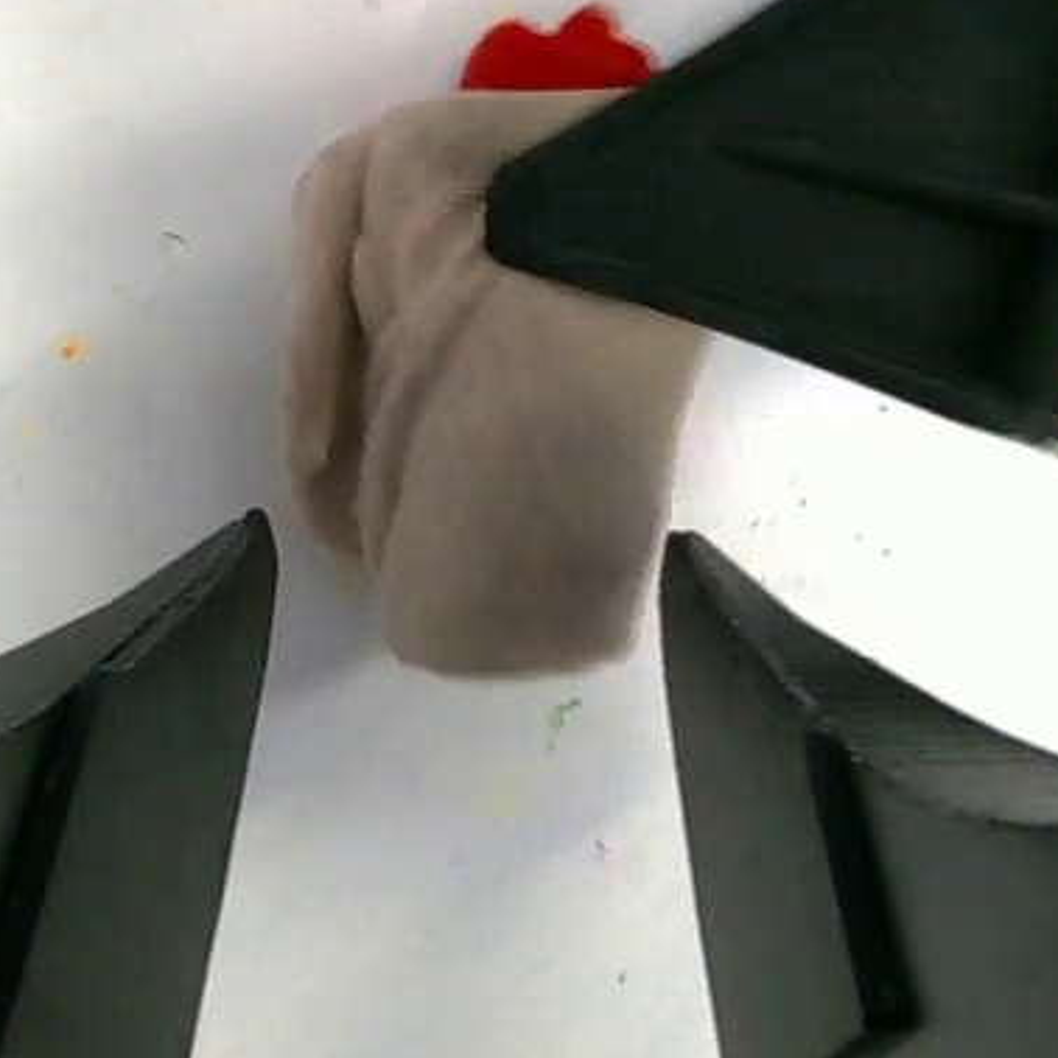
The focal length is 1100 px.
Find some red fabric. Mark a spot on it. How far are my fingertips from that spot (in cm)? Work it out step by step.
Where the fingertips would meet: pixel (467, 551), depth ≈ 14.9 cm
Red fabric: pixel (519, 57), depth ≈ 17.4 cm
Forward = object depth − fingertip depth = 17.4 − 14.9 = 2.5 cm
Right of the fingertips ≈ 0.7 cm
Down from the fingertips ≈ -7.6 cm
Total distance = √(forward² + right² + down²) = √(2.5² + 0.7² + (-7.6)²) = 8.0 cm
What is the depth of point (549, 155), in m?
0.153
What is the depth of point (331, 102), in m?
0.178
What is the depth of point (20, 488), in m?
0.164
